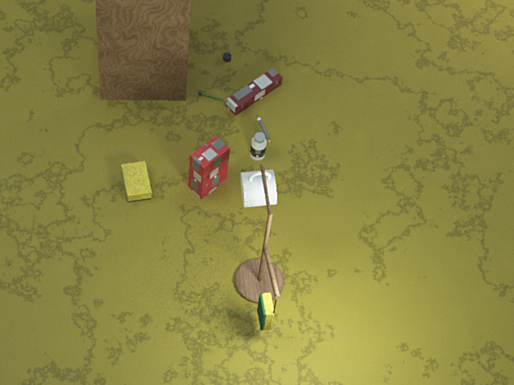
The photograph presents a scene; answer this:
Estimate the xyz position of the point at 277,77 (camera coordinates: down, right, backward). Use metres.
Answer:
(-0.341, 0.061, -3.856)

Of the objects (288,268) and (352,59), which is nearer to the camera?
(288,268)

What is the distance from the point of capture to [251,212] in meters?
3.657

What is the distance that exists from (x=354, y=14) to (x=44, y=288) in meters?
1.319

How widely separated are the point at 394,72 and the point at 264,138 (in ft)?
1.717

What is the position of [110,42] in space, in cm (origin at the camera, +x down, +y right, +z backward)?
(-41.4, -40.3, -358.2)

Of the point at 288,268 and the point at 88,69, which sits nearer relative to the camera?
the point at 288,268

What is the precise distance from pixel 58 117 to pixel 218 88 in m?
0.480

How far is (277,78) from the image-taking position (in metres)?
3.854

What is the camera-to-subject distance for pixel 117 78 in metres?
3.727

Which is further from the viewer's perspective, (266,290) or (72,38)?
(72,38)

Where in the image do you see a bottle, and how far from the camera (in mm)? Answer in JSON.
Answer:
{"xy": [258, 147], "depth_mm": 3690}

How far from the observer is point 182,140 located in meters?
3.763

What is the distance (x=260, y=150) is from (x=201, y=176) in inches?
8.76

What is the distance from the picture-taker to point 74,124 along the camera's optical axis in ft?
12.348

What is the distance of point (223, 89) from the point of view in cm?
386.8

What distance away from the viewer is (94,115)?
3785mm

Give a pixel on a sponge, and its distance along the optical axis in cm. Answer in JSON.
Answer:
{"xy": [265, 311], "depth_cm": 331.3}

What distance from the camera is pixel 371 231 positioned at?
3654mm
